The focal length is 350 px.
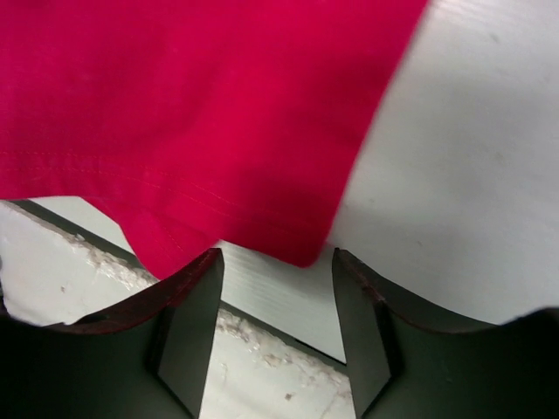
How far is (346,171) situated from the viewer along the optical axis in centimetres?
13.2

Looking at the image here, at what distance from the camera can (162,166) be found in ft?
0.516

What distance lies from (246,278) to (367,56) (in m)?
0.113

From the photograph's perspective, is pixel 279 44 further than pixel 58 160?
No

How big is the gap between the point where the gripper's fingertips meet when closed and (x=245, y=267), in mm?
26

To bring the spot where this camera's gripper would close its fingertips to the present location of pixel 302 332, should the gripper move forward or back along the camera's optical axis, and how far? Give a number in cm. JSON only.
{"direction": "forward", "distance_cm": 2.6}

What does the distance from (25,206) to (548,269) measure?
26.4 centimetres

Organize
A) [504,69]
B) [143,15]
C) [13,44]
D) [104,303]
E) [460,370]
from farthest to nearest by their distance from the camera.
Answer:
[104,303], [13,44], [143,15], [504,69], [460,370]

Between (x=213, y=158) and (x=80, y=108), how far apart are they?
0.067m

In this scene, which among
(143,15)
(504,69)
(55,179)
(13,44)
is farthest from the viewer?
(55,179)

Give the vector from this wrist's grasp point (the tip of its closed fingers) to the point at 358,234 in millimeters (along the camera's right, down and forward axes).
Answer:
(34, -10, -7)

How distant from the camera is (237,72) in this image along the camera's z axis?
12.7 centimetres

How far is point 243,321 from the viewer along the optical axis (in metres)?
0.187

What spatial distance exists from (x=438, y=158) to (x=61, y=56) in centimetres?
15.9

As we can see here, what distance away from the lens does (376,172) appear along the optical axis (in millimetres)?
129

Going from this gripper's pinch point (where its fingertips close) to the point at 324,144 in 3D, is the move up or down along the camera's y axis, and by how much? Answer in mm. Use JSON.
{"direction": "up", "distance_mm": 45}

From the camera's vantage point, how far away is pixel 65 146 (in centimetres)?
16.5

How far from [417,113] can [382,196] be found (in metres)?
0.033

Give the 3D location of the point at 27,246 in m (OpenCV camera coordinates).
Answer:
(-0.157, 0.024, 0.215)

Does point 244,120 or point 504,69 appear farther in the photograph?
point 244,120

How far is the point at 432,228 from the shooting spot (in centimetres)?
13.1

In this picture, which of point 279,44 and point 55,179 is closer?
point 279,44

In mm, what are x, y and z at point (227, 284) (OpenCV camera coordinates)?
(-25, 39, 178)

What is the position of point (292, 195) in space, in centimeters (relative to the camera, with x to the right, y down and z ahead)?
(0.7, -0.5, 14.3)

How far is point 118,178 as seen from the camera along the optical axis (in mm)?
165

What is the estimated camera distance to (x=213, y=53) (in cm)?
12.6

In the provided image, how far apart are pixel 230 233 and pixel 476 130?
4.18 inches
